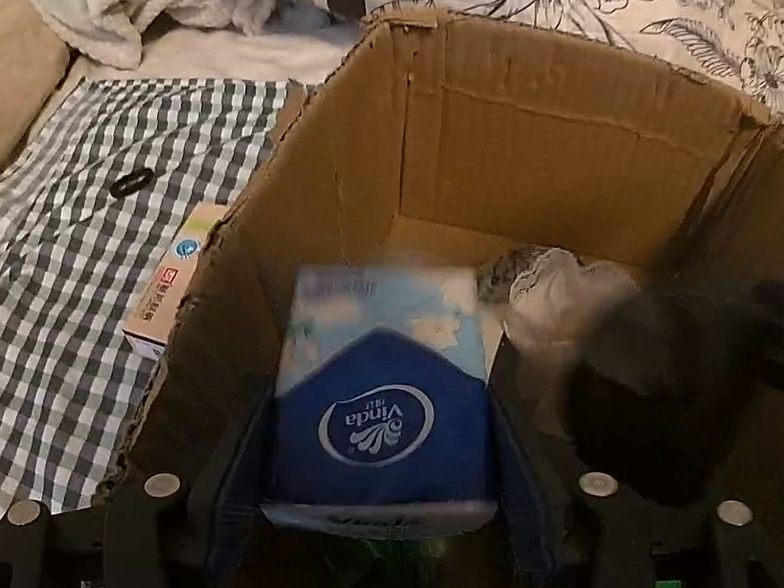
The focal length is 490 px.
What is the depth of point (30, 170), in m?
0.35
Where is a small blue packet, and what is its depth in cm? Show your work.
Pixel: (380, 399)
Edges: (274, 402), (487, 402)
Span in pixels = 487 − 274 = 213 px
Actual span ≈ 4.9 cm
Distance from the camera = focal length × actual span ÷ span in pixels = 490 × 4.9 ÷ 213 = 11.3 cm
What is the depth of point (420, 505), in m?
0.09
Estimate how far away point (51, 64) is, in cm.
41.1
